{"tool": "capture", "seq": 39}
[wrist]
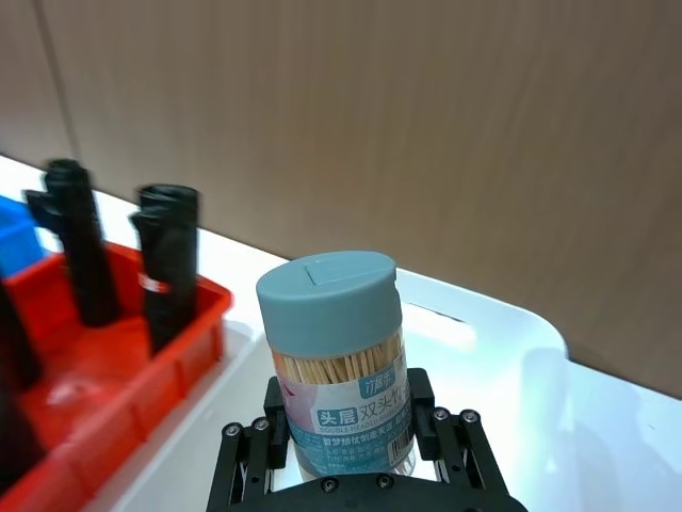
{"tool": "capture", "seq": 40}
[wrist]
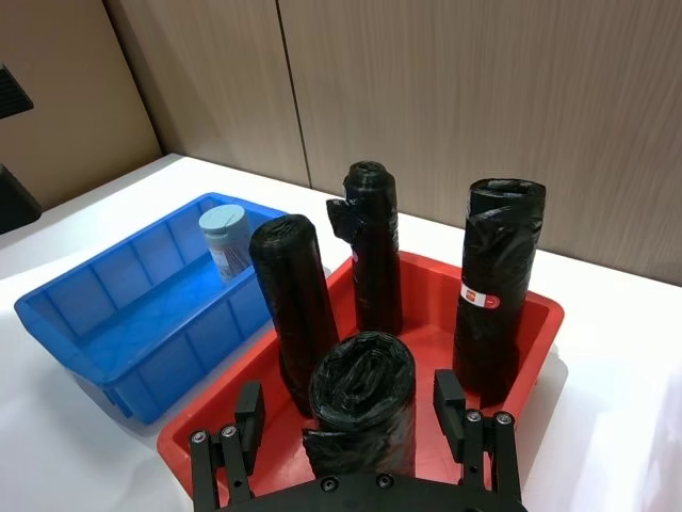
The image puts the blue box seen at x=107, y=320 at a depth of 44.7 cm.
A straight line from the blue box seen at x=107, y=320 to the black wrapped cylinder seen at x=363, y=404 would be 39.1 cm long.
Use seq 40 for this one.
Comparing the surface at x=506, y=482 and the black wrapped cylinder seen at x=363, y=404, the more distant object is the black wrapped cylinder seen at x=363, y=404.
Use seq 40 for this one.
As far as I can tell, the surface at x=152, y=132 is 82.3 cm from the camera.
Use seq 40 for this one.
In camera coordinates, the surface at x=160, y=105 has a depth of 77.4 cm.
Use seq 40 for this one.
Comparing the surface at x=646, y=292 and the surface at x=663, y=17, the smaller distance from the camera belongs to the surface at x=663, y=17.
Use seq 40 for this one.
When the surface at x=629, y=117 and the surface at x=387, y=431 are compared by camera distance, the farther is the surface at x=629, y=117.
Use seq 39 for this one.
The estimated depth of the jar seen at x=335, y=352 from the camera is 11.6 cm.
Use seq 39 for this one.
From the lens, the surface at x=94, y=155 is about 59.7 cm away.
